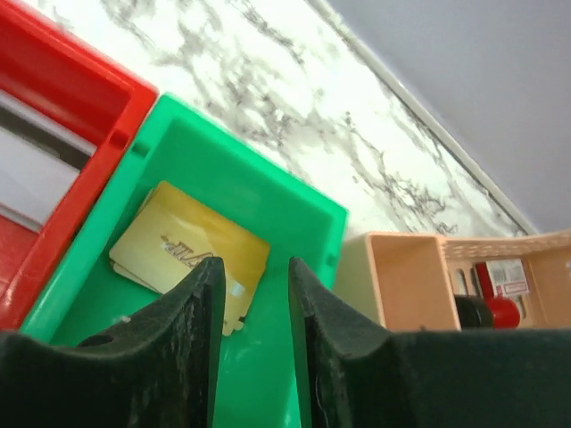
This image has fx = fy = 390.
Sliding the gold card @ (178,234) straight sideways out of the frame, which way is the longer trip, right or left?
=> Right.
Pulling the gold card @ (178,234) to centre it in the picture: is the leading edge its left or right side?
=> Right.
